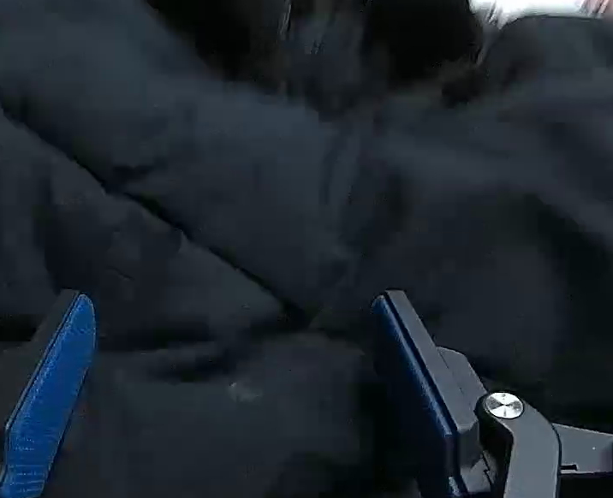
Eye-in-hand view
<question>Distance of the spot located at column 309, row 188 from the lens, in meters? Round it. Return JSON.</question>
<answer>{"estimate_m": 0.15}</answer>
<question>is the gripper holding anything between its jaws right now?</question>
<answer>no, the jaws are open</answer>
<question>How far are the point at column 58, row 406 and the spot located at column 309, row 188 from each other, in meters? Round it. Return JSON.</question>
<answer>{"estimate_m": 0.09}</answer>
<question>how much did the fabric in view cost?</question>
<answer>can't tell from the photo</answer>
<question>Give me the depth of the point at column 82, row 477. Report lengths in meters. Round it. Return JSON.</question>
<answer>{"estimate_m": 0.09}</answer>
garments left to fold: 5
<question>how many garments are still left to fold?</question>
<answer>5 garments</answer>
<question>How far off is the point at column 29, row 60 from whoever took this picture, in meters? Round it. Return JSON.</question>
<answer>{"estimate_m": 0.14}</answer>
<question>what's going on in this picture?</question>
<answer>an open gripper with blue-lined jaws is in front of a rumpled expanse of dark fabric with a seam or fold running diagonally across it.</answer>
